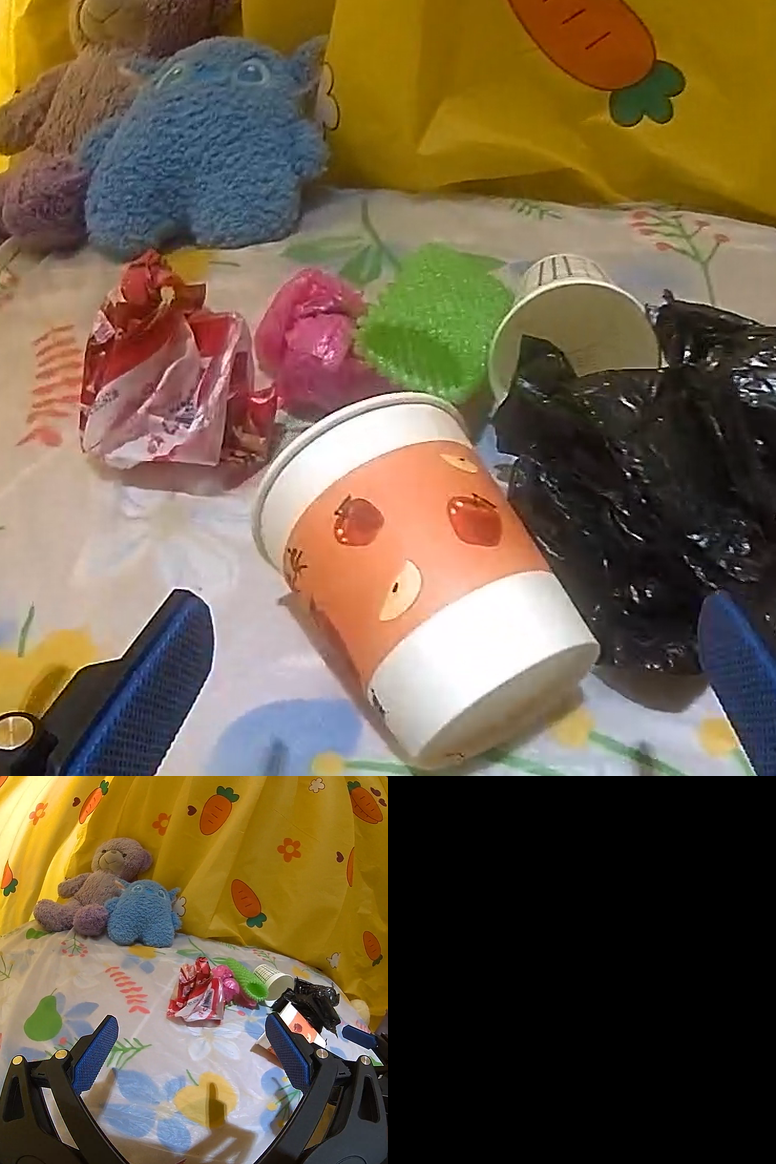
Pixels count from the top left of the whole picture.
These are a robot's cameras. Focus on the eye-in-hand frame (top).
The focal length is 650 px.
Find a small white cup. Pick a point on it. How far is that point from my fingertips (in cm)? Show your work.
Where the fingertips would meet: at (454, 604), depth ≈ 12.9 cm
Small white cup: at (567, 326), depth ≈ 24.5 cm
Forward = object depth − fingertip depth = 24.5 − 12.9 = 11.6 cm
Right of the fingertips ≈ 4.4 cm
Down from the fingertips ≈ -7.5 cm
Distance = √(forward² + right² + down²) = √(11.6² + 4.4² + (-7.5)²) = 14.5 cm
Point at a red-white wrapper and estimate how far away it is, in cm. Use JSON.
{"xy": [173, 377], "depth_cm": 23.4}
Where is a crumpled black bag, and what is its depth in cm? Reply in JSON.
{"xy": [698, 463], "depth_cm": 17.1}
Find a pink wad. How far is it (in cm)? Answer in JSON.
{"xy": [309, 336], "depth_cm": 26.0}
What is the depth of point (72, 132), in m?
0.493
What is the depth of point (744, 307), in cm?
34.5
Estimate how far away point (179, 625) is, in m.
0.098
